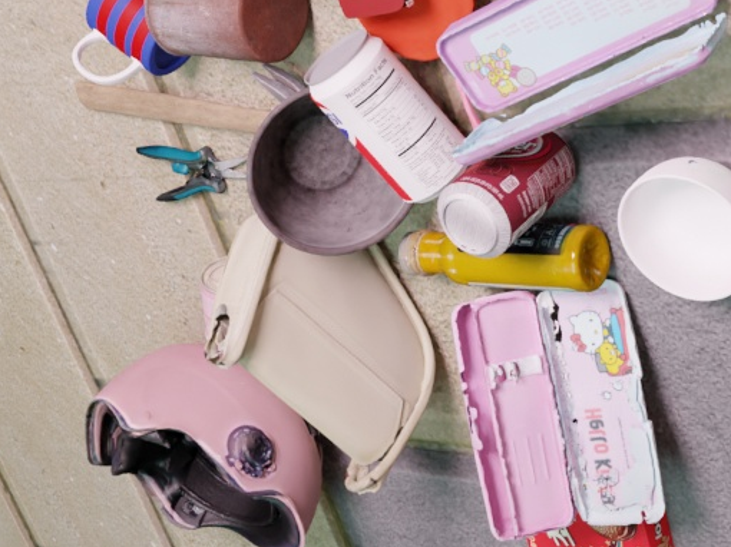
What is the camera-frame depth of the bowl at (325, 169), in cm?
109.3
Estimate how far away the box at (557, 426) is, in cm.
107.4
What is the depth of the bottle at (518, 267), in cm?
107.4
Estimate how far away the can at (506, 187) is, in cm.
99.1
